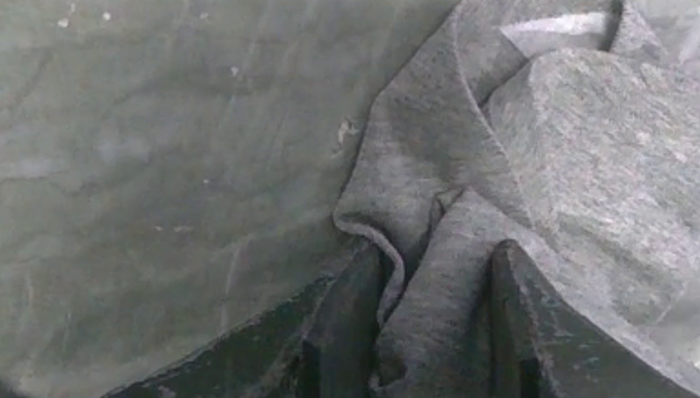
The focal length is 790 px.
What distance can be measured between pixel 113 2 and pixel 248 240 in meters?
0.05

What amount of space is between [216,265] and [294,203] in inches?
0.67

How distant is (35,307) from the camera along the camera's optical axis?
0.13 metres

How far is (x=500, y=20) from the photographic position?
14.5 centimetres

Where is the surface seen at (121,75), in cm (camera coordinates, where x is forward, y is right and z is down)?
(12.2, -3.3, -1.8)

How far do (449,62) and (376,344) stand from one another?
0.05m

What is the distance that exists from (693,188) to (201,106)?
0.11 metres

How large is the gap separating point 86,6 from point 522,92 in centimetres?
8.0

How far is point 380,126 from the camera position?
14.3 cm

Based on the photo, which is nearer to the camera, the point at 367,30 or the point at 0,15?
the point at 0,15

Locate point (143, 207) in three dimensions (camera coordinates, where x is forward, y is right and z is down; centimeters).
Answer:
(13.2, -3.2, 0.1)

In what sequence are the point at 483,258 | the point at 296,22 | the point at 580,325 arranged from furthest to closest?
1. the point at 483,258
2. the point at 296,22
3. the point at 580,325

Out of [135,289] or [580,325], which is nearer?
[580,325]

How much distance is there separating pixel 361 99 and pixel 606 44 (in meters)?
0.06

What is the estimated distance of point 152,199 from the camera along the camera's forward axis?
132mm

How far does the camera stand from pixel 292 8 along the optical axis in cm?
12.8

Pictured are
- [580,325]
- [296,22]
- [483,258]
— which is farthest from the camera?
[483,258]

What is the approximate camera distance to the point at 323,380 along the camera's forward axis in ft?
0.31

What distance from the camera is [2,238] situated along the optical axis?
0.12 m

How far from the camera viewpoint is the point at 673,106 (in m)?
0.17

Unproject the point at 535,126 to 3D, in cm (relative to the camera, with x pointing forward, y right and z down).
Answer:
(15.8, 3.8, -1.5)

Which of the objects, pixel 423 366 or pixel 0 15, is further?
pixel 423 366

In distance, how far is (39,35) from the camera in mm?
115
